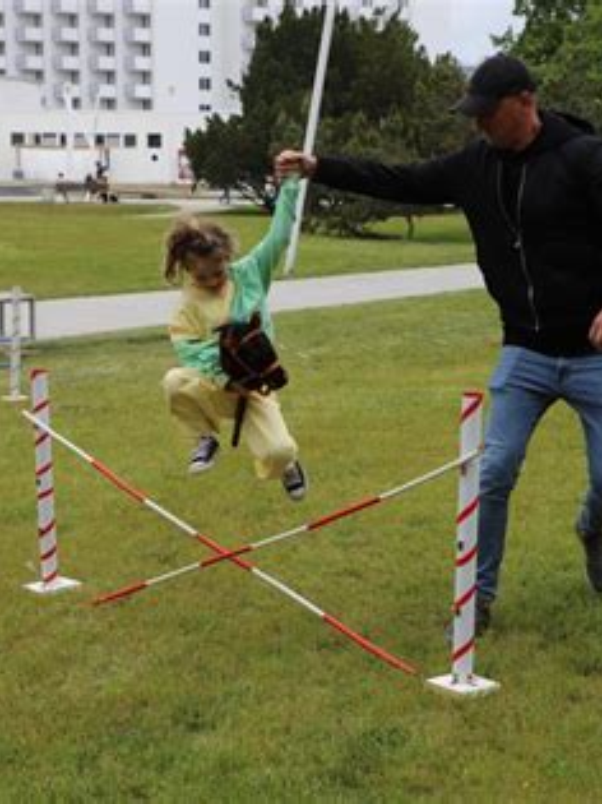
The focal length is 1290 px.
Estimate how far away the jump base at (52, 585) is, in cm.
626.2
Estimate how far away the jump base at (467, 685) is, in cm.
494.5
